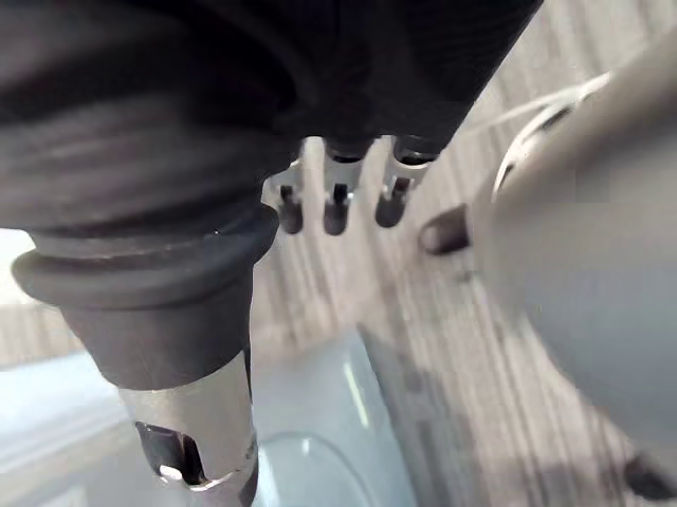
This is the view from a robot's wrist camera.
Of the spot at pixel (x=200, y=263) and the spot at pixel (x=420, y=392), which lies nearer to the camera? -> The spot at pixel (x=200, y=263)
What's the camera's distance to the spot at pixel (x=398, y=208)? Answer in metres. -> 0.195m
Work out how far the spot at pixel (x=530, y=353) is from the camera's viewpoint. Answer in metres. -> 0.571m
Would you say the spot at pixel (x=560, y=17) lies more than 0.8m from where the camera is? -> No
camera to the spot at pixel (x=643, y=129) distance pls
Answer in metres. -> 0.116m
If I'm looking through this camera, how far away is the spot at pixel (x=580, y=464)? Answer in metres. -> 0.550m
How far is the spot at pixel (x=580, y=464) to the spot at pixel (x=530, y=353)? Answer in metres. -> 0.208m
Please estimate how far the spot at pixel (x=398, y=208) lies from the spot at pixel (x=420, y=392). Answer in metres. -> 0.549m
